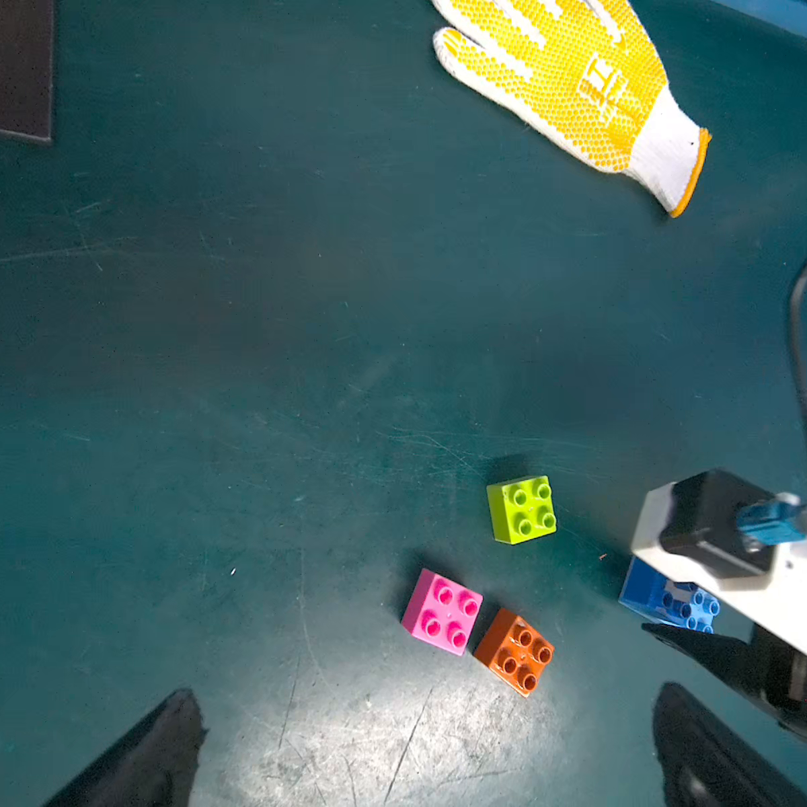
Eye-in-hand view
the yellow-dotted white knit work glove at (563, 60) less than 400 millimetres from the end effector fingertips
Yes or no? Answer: yes
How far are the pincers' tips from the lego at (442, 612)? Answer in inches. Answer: ~5.8 inches
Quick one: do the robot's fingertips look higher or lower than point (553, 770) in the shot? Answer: higher
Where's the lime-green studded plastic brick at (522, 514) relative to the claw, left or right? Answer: right
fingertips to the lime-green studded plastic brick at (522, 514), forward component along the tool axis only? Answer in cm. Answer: ~14.3 centimetres
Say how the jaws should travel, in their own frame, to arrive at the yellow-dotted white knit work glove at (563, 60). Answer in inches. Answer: right: 3.4 inches, up: 5.9 inches, forward: 11.6 inches
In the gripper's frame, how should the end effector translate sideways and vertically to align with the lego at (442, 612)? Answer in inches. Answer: right: 0.3 inches, down: 4.0 inches
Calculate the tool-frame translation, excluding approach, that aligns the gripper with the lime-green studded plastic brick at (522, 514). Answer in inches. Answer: right: 2.1 inches, down: 2.9 inches
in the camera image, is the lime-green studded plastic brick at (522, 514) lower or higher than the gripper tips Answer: higher
